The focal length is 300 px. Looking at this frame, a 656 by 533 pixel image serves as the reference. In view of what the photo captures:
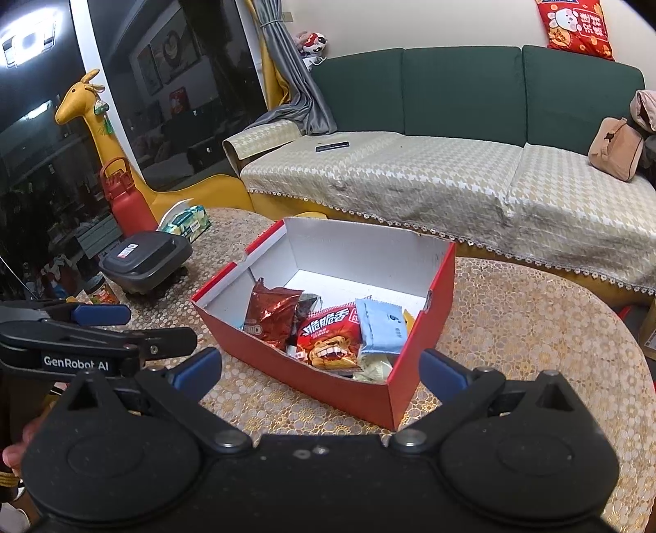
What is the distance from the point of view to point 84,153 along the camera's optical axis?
61.28 inches

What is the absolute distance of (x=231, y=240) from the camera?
28.31 inches

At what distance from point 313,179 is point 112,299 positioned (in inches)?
34.75

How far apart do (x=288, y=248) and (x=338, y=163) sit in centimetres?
78.0

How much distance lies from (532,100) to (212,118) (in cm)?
191.7

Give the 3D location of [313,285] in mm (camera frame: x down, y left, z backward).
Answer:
(12, 12, -504)

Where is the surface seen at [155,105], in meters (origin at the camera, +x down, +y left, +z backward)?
(-1.102, 1.055, -1.510)

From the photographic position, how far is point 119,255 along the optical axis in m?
0.573

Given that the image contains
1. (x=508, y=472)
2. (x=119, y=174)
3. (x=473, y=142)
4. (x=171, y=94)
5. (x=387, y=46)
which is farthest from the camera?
(x=171, y=94)

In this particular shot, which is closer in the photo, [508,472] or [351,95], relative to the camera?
[508,472]

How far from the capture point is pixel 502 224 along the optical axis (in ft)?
2.566

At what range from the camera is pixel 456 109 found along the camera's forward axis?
1.172 meters

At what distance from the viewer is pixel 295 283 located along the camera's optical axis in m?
0.521

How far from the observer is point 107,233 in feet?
7.177

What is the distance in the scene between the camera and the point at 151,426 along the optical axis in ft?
0.178

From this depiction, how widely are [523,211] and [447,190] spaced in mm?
246

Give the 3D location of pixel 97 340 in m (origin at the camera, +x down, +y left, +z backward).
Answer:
(0.031, 0.112, -0.121)

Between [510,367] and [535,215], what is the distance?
61.5 centimetres

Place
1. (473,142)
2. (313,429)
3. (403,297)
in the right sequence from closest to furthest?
(313,429)
(403,297)
(473,142)

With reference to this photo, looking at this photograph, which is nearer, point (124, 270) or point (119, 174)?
point (124, 270)

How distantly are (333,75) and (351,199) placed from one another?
94.8 cm

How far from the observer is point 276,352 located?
282mm

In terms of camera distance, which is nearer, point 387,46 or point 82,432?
point 82,432
